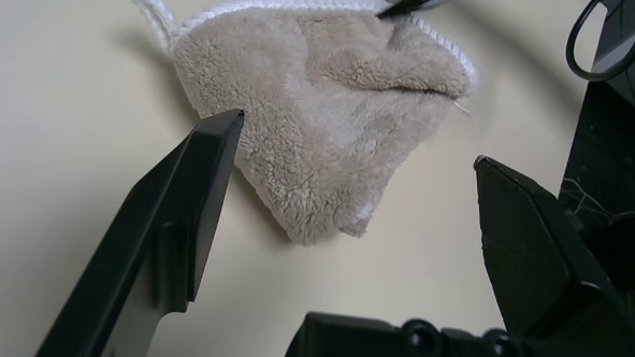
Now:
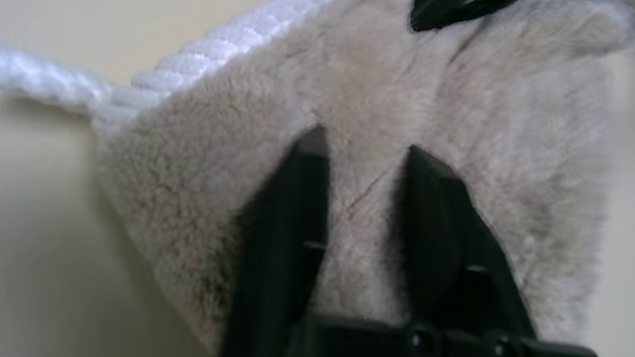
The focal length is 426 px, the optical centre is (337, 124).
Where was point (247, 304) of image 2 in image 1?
on the gripper
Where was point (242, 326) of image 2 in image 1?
on the gripper
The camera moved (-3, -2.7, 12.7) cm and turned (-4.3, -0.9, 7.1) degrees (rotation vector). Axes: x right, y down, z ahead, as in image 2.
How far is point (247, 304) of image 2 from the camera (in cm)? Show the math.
Same point in image 1: it moves with the camera, so can't triangulate
Depth by eye ≈ 7.0 cm
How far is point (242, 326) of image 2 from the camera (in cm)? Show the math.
Same point in image 1: it moves with the camera, so can't triangulate
Depth by eye ≈ 6.6 cm
